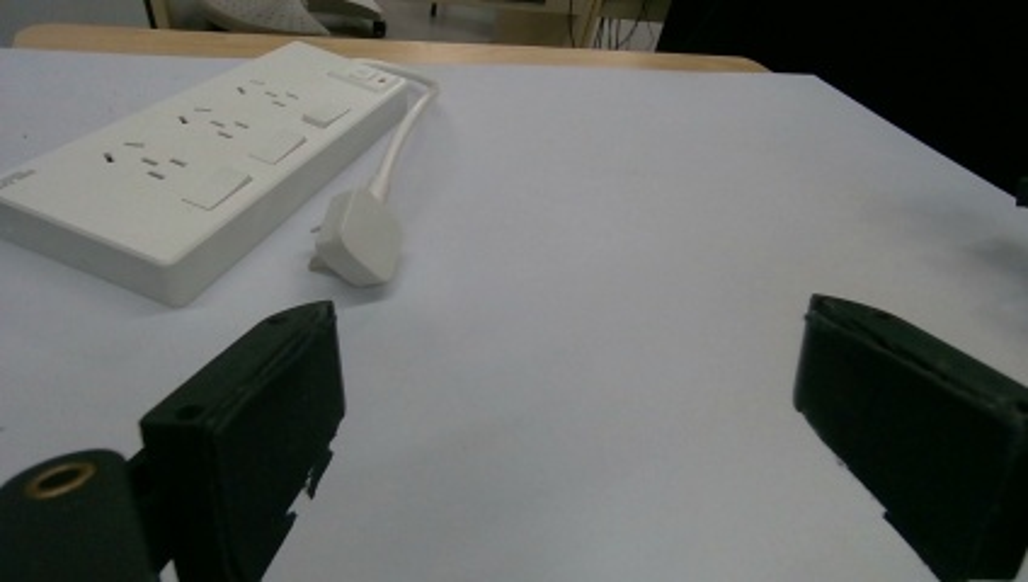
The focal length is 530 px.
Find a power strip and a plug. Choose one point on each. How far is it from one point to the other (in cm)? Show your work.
Power strip: pixel (149, 202), depth ≈ 22.0 cm
Plug: pixel (357, 236), depth ≈ 22.7 cm
Offset across the image ≈ 8.7 cm
Depth offset = 22.7 - 22.0 = 0.7 cm
Distance = √(offset across the image² + depth offset²) = √(8.7² + 0.7²) = 8.7 cm
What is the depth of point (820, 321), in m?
0.086
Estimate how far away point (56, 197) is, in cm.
21.1
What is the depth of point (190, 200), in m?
0.226
